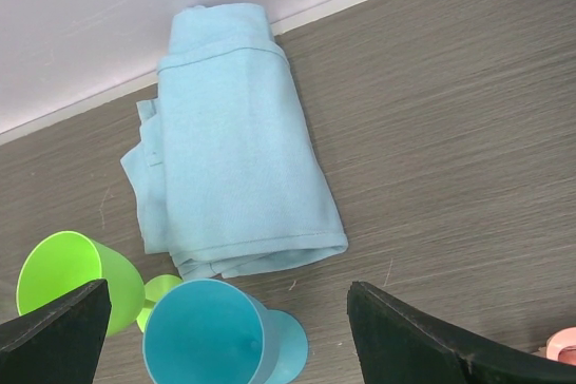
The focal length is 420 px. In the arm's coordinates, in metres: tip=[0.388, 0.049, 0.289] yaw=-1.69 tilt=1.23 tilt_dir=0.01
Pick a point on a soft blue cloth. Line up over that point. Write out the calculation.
Soft blue cloth: pixel (228, 179)
Spot straight below the gripper: (333, 346)
Gap right in the picture ≈ -0.083 m
Gap up in the picture ≈ 0.162 m
Picture right, in the arm's axes = (cos(yaw), sin(yaw)) = (cos(-1.69), sin(-1.69)) = (-0.119, -0.993)
Picture up, in the arm's axes = (-sin(yaw), cos(yaw)) = (0.993, -0.119)
Move = gap right * picture right + gap up * picture up = -0.083 * (-0.119, -0.993) + 0.162 * (0.993, -0.119) = (0.171, 0.063) m
Goal = tip + move = (0.388, 0.049) + (0.171, 0.063) = (0.559, 0.112) m
Length of the move = sqrt(0.171^2 + 0.063^2) = 0.182 m
Lined up to begin with (within 0.02 m)? 0.182 >= 0.02, so no
